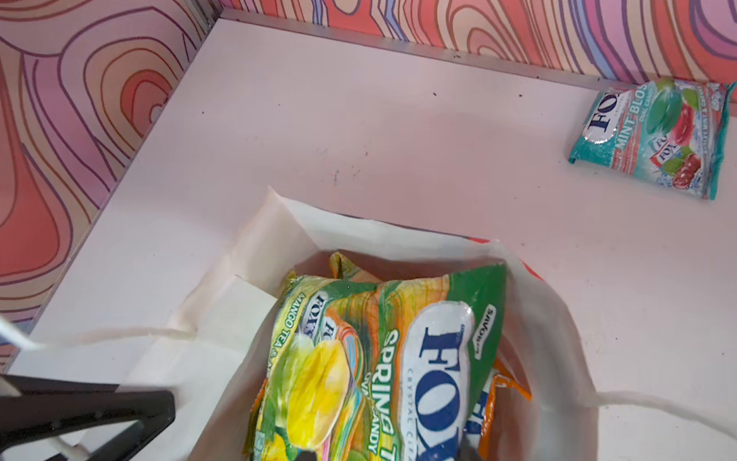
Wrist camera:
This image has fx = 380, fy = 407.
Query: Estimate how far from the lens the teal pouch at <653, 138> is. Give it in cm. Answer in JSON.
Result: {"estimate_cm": 41.0}
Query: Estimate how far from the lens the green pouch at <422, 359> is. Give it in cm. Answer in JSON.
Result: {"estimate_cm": 15.9}
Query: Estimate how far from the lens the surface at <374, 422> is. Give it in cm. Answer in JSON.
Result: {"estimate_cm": 16.5}
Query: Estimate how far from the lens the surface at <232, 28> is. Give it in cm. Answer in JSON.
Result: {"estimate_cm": 64.9}
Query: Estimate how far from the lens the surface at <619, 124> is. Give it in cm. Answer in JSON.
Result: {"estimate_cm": 41.8}
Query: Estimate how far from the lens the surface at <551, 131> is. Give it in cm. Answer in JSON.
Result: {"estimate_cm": 47.4}
